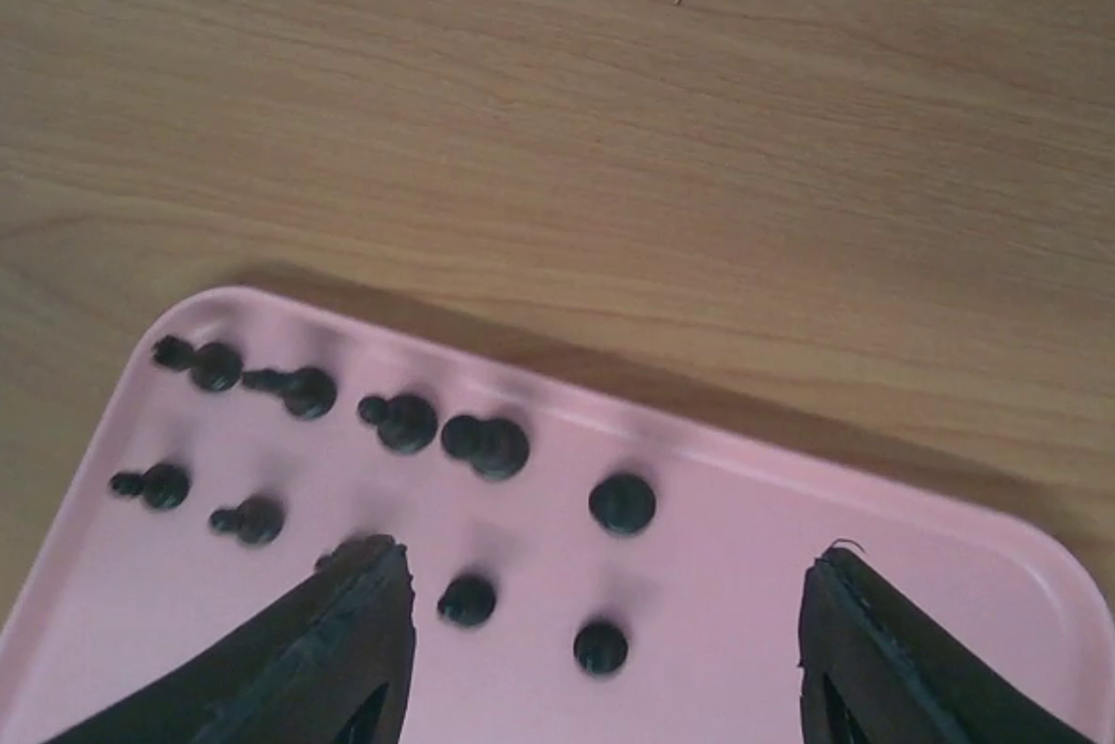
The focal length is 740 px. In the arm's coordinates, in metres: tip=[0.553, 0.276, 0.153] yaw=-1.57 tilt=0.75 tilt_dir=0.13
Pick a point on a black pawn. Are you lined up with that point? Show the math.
Black pawn: at (600, 646)
Going straight down, the gripper lands at: (667, 566)
Offset right in the picture ~ -0.018 m
Offset up in the picture ~ -0.021 m
Picture right, in the arm's axes = (cos(yaw), sin(yaw)) = (cos(-1.57), sin(-1.57)) = (0.001, -1.000)
Picture up, in the arm's axes = (-sin(yaw), cos(yaw)) = (1.000, 0.001)
Move = offset right * picture right + offset up * picture up = -0.018 * (0.001, -1.000) + (-0.021) * (1.000, 0.001) = (-0.021, 0.018) m
Goal = tip + move = (0.553, 0.276) + (-0.021, 0.018) = (0.532, 0.294) m
Length of the move = sqrt((-0.021)**2 + 0.018**2) = 0.028 m
Lined up (within 0.02 m)? 0.028 >= 0.02, so no
